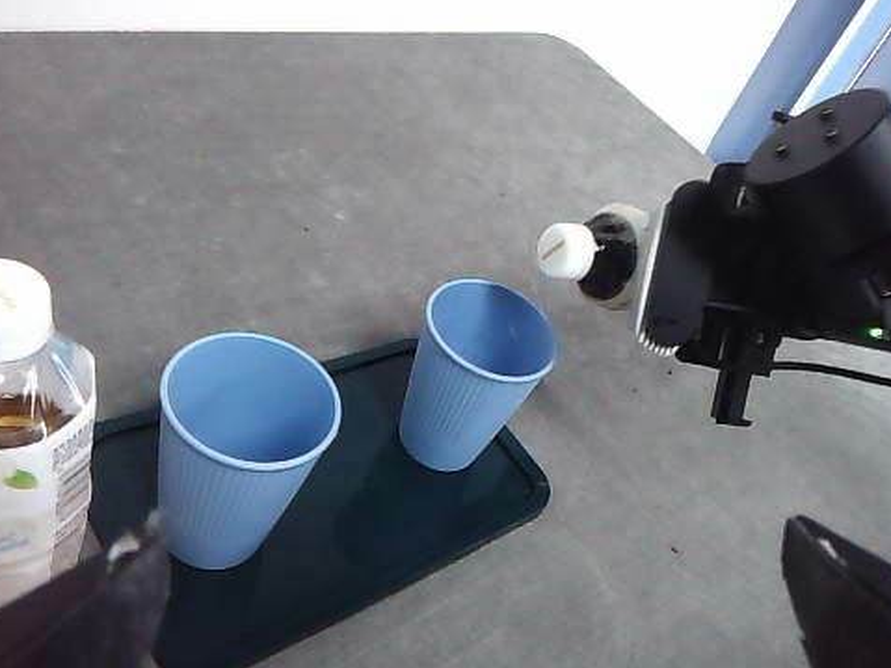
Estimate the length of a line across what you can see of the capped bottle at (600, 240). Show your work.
Real span ≈ 5.0 cm
Opposite edges: (578, 286), (619, 202)
Apparent span = √((619 − 578)² + (286 − 202)²) = 93 px
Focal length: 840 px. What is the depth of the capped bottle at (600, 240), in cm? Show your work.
Depth = focal length × real span / apparent span = 840 × 5.0 / 93 = 45.2 cm
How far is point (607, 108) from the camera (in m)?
1.045
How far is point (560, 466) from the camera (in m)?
0.591
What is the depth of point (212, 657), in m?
0.412
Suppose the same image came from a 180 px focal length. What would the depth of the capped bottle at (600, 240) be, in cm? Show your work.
Depth = focal length × real span / apparent span = 180 × 5.0 / 93 = 9.7 cm
